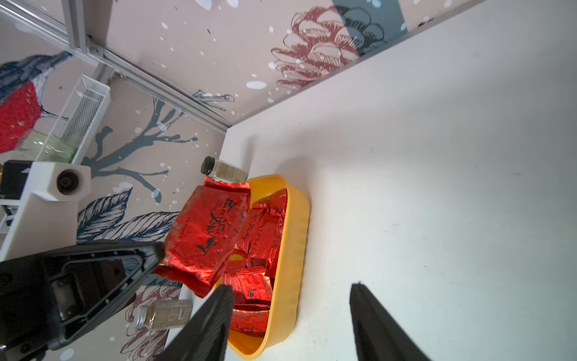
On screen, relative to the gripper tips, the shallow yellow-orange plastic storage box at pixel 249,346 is lower.
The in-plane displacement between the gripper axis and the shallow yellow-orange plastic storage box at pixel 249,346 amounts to 5.7 cm to the left and 23.9 cm down.
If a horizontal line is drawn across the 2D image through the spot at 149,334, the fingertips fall above it.
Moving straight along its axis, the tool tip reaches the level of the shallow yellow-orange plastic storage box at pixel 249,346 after 9.4 cm.
